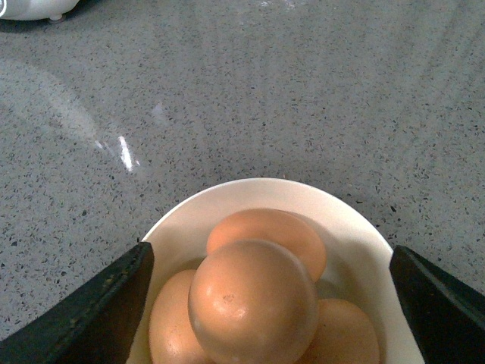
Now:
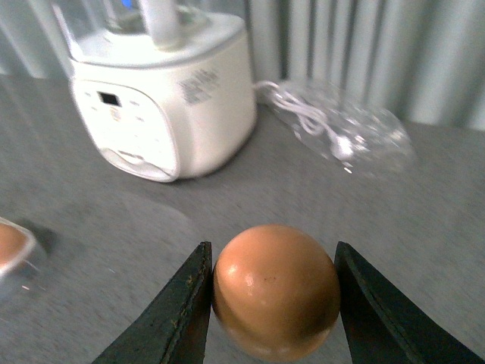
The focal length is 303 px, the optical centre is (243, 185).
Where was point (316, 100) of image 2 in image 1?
out of view
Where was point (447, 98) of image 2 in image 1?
out of view
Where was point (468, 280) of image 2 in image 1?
[338, 76]
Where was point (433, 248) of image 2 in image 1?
[307, 52]
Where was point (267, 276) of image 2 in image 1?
moved
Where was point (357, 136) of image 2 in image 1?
out of view
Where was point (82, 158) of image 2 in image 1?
out of view
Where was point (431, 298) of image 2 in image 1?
[297, 96]
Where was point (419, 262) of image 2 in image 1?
[290, 67]
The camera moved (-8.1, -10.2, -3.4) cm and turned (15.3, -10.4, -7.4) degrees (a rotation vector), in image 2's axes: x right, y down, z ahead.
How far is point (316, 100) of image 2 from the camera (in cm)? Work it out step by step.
In image 1: out of view, so can't triangulate
Estimated depth ≈ 50.5 cm
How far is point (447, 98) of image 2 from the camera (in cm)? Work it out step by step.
In image 1: out of view, so can't triangulate
Estimated depth ≈ 46.1 cm
